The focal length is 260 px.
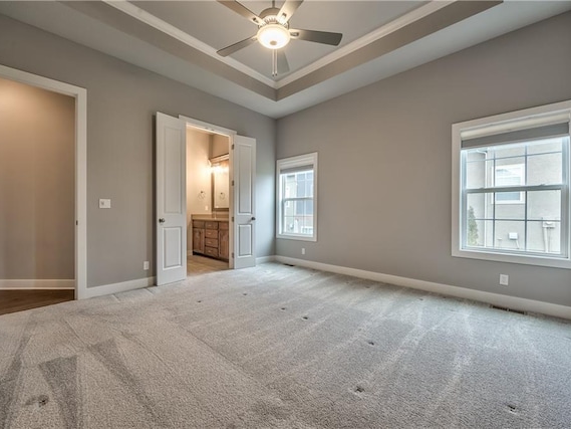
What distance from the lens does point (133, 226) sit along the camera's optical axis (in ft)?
11.8

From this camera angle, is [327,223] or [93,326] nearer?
[93,326]

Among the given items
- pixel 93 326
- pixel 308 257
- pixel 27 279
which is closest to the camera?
pixel 93 326

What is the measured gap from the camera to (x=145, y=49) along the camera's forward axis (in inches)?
127

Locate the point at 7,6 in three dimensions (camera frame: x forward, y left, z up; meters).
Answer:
(2.52, 2.75, 2.05)

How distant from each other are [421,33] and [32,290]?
590 centimetres

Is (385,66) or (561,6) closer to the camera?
(561,6)

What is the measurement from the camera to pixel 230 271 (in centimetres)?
468

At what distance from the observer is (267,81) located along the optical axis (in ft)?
15.0

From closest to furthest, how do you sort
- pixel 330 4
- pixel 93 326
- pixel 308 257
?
pixel 93 326 < pixel 330 4 < pixel 308 257

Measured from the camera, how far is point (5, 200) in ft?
11.5

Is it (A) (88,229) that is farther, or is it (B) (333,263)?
(B) (333,263)

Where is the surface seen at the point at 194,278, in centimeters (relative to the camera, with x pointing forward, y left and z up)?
(416, 146, -102)

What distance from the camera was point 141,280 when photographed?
12.0ft

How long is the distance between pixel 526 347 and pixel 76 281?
14.9 ft

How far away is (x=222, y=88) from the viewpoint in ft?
14.1

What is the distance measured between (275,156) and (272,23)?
3410mm

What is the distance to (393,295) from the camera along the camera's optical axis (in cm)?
345

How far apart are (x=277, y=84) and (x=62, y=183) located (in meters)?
3.71

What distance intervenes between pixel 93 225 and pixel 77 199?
0.36m

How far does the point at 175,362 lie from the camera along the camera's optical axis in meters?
1.86

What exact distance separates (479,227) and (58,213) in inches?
224

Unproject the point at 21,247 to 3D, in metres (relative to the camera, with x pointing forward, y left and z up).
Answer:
(3.56, 3.68, -0.46)
